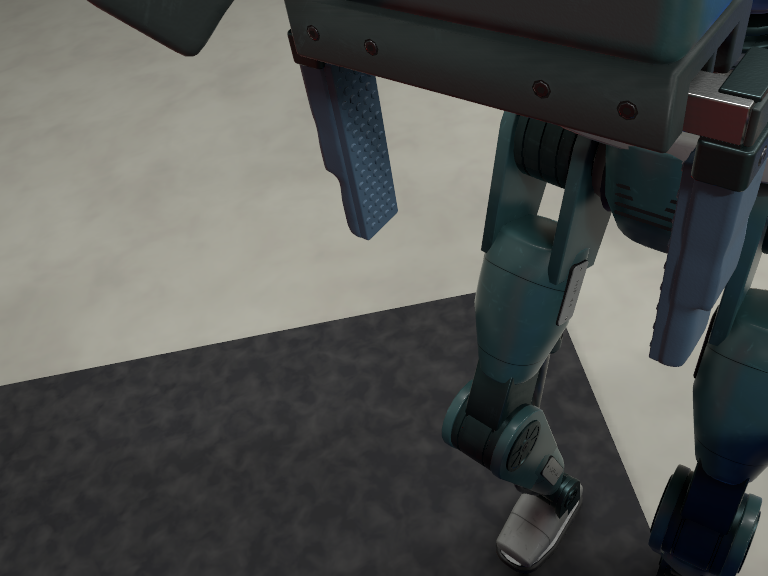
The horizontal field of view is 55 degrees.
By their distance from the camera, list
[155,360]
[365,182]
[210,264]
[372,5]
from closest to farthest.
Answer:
[372,5] → [365,182] → [155,360] → [210,264]

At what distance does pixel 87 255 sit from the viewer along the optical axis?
2.13 metres

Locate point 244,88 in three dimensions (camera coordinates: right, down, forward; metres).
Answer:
(-0.507, -0.725, 2.670)

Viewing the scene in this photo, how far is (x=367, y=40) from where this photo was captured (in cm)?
19.4

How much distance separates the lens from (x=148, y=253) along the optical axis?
6.870 ft

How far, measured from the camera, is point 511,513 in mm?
1322

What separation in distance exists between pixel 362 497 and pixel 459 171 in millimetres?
1065

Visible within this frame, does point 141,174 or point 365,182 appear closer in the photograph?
point 365,182

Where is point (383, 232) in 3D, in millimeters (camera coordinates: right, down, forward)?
(-1, -152, 2013)

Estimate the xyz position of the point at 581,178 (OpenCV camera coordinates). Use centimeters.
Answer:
(19.6, -10.8, 72.8)

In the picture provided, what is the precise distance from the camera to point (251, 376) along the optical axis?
1.70 metres

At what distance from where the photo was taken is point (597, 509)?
1.36 m

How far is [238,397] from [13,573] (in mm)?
552

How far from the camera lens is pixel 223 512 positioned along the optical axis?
1468mm

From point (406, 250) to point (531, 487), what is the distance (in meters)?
0.99

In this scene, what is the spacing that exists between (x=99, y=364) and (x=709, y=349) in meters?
1.50

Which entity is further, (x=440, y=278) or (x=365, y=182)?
(x=440, y=278)

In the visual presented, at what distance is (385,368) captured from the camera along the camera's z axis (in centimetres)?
166.2

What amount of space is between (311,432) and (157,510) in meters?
0.35

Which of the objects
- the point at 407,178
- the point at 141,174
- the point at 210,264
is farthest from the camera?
the point at 141,174

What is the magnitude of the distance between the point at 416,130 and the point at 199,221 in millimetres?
733

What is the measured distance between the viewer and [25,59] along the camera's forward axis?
3104mm

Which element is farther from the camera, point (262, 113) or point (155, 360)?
point (262, 113)
